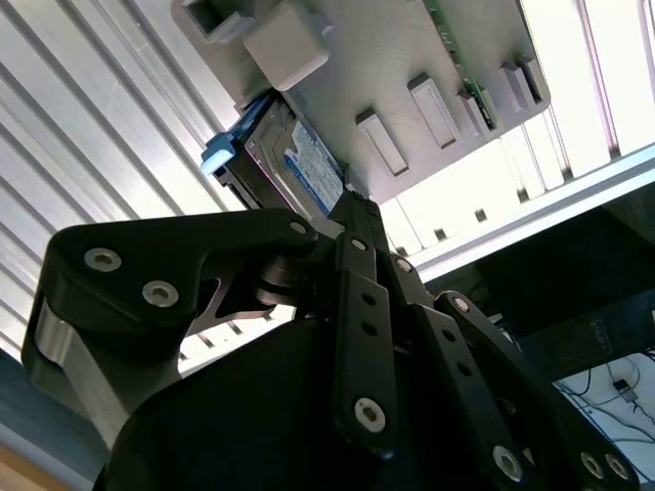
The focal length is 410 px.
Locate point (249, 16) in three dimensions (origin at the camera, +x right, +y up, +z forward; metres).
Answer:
(-0.053, 0.154, 0.274)

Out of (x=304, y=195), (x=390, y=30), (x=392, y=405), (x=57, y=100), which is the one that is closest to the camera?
(x=392, y=405)

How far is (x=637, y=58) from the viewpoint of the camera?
0.302 m

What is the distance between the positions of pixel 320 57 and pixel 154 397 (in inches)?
6.16

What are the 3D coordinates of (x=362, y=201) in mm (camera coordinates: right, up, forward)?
(14, 17, 161)

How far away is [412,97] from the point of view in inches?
11.97

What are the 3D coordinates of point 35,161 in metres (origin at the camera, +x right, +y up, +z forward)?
(-0.255, 0.072, 0.350)

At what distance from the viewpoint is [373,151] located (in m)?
0.332

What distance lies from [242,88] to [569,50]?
0.816ft

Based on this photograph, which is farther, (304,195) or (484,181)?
(484,181)

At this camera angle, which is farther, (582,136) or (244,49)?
(582,136)

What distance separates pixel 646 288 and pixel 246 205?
1.115 meters

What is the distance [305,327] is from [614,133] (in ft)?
1.181

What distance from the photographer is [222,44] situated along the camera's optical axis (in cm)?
29.7

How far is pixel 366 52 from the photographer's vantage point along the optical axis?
0.296 m

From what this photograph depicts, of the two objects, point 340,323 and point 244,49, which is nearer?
point 340,323

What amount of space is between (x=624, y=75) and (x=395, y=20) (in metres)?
0.184

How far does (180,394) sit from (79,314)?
0.025 m

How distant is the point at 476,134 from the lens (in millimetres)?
323

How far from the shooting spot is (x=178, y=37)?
0.299 m

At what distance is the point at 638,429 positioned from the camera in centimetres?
165.5

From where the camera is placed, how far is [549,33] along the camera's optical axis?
294 mm

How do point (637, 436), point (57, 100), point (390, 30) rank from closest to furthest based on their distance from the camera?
point (390, 30)
point (57, 100)
point (637, 436)
